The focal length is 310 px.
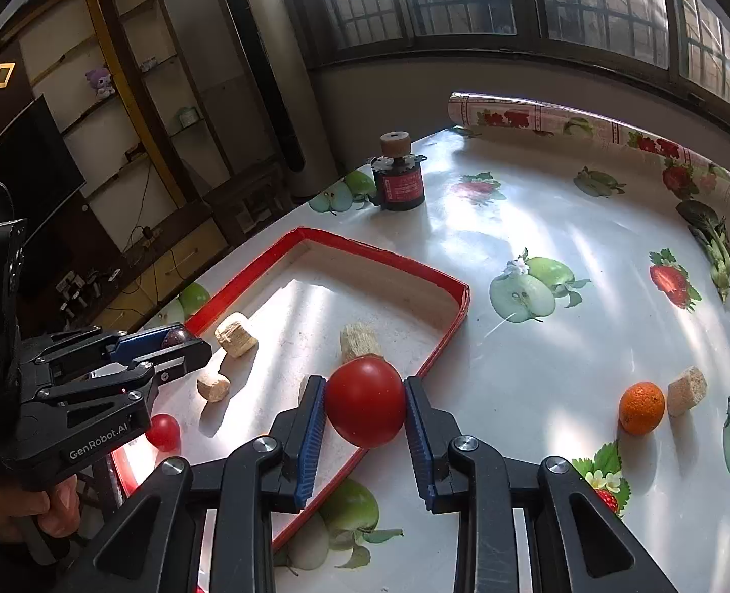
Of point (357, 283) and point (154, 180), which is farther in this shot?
point (154, 180)

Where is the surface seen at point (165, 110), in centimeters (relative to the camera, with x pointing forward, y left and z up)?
(133.5, 119.1, 112.8)

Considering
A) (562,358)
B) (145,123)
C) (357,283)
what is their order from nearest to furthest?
1. (562,358)
2. (357,283)
3. (145,123)

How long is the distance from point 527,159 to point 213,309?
48.0cm

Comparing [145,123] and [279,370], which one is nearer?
[279,370]

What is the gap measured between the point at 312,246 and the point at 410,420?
0.27 meters

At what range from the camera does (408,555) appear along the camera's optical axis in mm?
135

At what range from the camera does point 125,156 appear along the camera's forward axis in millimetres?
1337

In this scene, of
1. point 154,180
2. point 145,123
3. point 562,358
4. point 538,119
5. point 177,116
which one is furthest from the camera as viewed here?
point 154,180

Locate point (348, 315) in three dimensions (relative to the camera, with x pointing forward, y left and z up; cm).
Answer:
(26.7, 1.4, -1.7)

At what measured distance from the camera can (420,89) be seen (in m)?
1.30

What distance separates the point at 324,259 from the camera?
325 millimetres

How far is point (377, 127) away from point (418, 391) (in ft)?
6.19

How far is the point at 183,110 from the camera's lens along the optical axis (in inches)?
55.54

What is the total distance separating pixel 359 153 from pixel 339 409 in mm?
2087

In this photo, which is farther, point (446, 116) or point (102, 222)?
point (102, 222)

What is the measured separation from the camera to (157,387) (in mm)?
131

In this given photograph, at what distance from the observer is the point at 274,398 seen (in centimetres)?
22.6

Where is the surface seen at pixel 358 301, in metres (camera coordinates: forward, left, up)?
(0.275, 0.005, -0.005)

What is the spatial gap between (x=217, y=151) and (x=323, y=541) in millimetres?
2085

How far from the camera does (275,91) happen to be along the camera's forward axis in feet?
4.77

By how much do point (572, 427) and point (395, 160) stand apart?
319mm

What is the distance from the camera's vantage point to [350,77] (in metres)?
1.51
